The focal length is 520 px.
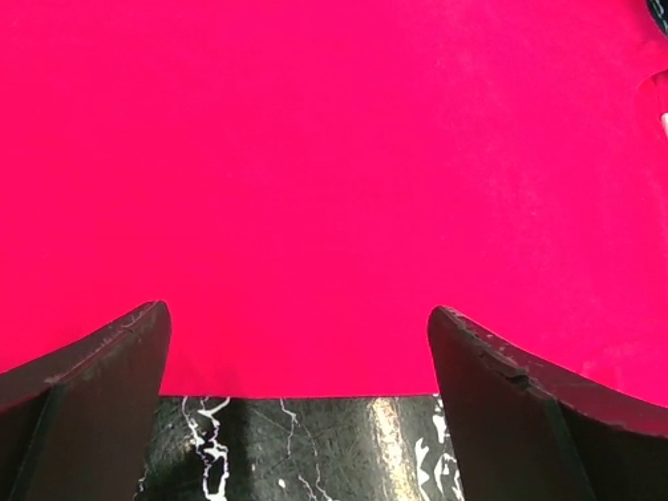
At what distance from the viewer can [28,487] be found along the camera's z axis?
7.1 centimetres

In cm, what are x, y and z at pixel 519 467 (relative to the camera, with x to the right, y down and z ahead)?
(3.2, 3.8, 9.1)

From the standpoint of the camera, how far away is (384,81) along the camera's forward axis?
0.359 meters

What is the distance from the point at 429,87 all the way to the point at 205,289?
229 mm

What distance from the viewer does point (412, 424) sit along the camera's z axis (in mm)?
272

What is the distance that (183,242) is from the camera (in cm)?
25.3

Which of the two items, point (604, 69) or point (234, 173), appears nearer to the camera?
point (234, 173)

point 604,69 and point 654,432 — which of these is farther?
point 604,69

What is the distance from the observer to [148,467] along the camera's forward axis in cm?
21.2

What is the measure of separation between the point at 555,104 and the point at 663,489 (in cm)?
43.3

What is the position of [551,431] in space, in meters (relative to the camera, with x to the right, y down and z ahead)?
(0.033, 0.027, 0.080)

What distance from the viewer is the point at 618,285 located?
376mm

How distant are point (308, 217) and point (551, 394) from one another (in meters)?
0.214

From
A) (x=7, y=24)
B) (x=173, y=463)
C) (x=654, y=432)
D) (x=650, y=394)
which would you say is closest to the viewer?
(x=654, y=432)

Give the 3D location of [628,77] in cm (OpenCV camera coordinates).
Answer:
(27.5, -16.1, 49.7)

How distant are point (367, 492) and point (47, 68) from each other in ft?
0.870

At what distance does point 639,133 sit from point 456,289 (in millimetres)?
277

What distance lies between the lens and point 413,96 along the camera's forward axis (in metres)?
0.365

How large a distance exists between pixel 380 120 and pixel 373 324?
0.140 metres

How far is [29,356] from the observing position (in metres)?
0.206

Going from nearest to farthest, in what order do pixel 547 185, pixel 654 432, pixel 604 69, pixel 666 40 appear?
pixel 654 432, pixel 547 185, pixel 604 69, pixel 666 40

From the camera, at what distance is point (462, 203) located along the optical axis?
0.345 m

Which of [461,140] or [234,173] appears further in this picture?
[461,140]
